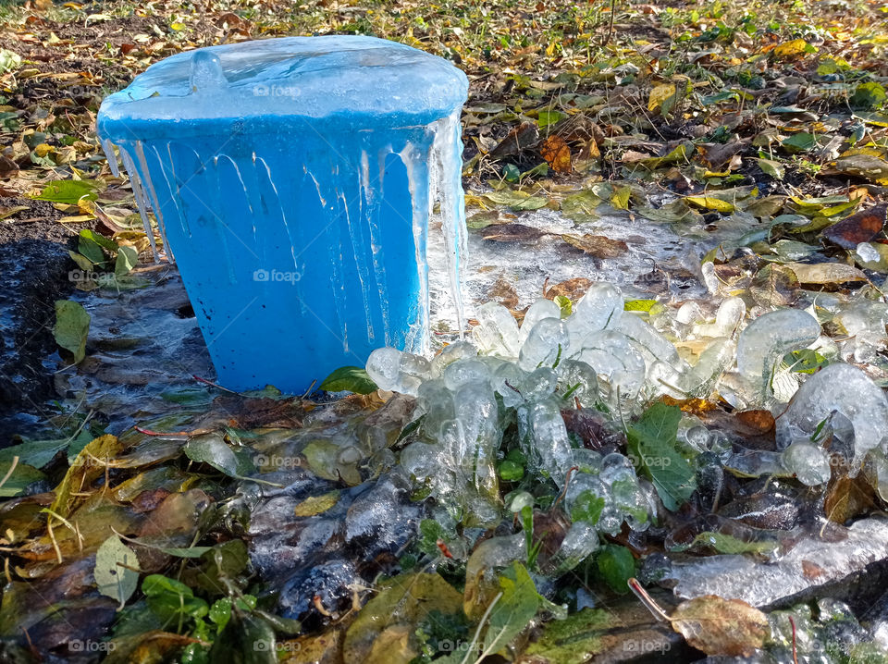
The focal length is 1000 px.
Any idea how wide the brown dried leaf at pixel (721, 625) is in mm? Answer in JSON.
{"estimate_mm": 33}
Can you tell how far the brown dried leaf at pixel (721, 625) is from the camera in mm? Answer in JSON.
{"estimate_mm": 583}
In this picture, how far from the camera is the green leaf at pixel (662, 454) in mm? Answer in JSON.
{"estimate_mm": 657}
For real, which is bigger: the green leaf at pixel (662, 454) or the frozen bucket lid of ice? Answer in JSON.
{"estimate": "frozen bucket lid of ice"}
